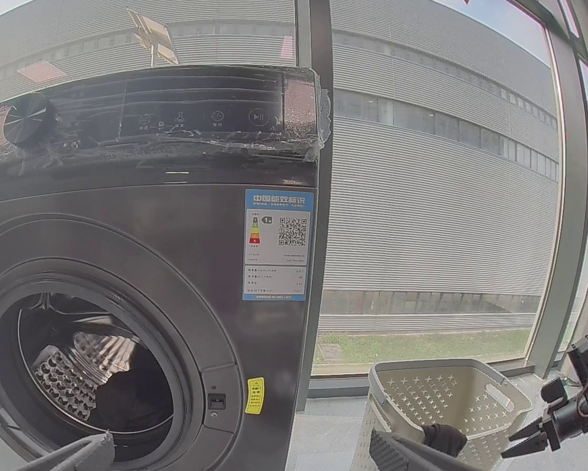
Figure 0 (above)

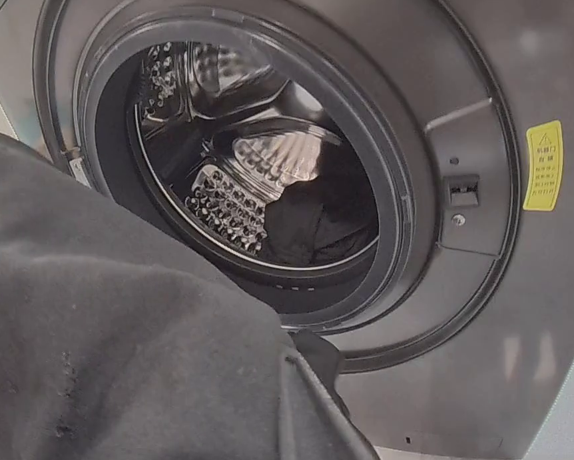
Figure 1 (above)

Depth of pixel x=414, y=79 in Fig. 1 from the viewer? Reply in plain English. From the lens, pixel x=414, y=79 in Fig. 1 is about 17 centimetres away.
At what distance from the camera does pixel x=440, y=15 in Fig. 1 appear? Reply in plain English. The camera is separated from pixel x=440, y=15 in Fig. 1 by 14 centimetres.
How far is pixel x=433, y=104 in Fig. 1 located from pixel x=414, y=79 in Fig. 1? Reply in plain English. The distance separating pixel x=433, y=104 in Fig. 1 and pixel x=414, y=79 in Fig. 1 is roughly 2 centimetres.
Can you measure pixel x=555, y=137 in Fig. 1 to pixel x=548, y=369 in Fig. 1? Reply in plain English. The Euclidean distance from pixel x=555, y=137 in Fig. 1 to pixel x=548, y=369 in Fig. 1 measures 22 centimetres.
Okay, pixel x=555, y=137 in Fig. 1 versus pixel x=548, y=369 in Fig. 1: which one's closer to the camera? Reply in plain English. Looking at pixel x=555, y=137 in Fig. 1 and pixel x=548, y=369 in Fig. 1, the camera sits closer to pixel x=555, y=137 in Fig. 1.
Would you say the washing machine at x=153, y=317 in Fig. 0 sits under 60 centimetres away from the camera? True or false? true
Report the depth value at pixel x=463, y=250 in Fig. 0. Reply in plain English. Seen from the camera, pixel x=463, y=250 in Fig. 0 lies at a depth of 110 centimetres.
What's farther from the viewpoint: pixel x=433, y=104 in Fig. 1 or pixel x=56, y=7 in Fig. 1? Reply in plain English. Comparing pixel x=56, y=7 in Fig. 1 and pixel x=433, y=104 in Fig. 1, the more distant object is pixel x=56, y=7 in Fig. 1.
